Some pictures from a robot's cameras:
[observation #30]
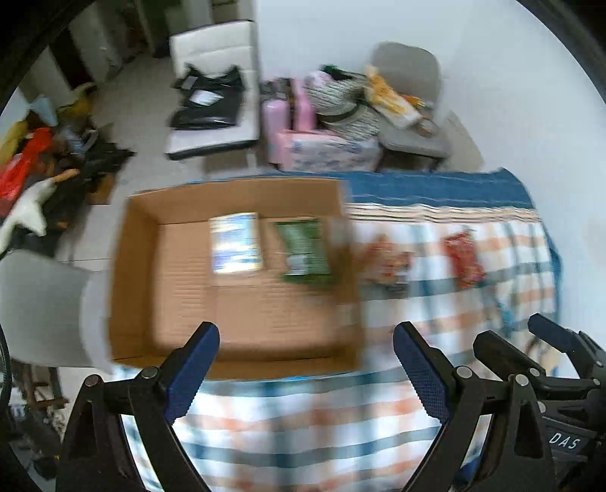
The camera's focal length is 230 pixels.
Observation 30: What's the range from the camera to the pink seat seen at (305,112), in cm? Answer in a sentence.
The pink seat seen at (305,112) lies at roughly 84.0 centimetres from the camera.
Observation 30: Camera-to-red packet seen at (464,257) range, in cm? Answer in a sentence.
The z-distance from the camera to the red packet seen at (464,257) is 35.8 centimetres.
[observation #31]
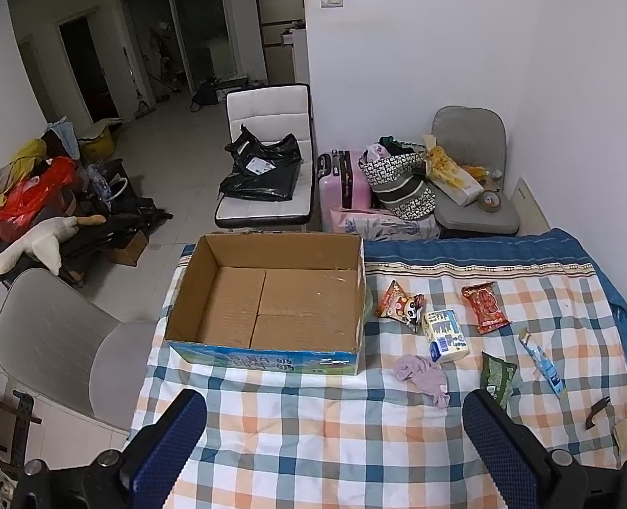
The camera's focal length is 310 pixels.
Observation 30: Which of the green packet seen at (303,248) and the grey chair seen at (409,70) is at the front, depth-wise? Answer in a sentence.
Comparing the green packet seen at (303,248) with the grey chair seen at (409,70), the nearer to the camera is the green packet.
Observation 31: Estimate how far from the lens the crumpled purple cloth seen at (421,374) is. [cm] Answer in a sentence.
Measured from the camera, the crumpled purple cloth seen at (421,374) is 46.4 centimetres away.
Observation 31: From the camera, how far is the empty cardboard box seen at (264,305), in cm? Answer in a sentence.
Measured from the camera, the empty cardboard box seen at (264,305) is 60.8 centimetres away.
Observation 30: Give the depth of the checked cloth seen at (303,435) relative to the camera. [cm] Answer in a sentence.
The camera is separated from the checked cloth seen at (303,435) by 26.7 centimetres.
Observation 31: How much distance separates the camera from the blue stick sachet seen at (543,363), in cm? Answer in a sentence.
The depth at the blue stick sachet seen at (543,363) is 45.6 centimetres.
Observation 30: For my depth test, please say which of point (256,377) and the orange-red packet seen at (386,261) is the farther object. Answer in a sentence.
Between point (256,377) and the orange-red packet seen at (386,261), the object deeper in the scene is the orange-red packet seen at (386,261).
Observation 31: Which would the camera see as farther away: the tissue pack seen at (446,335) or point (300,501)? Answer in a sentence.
Checking the tissue pack seen at (446,335) against point (300,501), the farther from the camera turns out to be the tissue pack seen at (446,335).
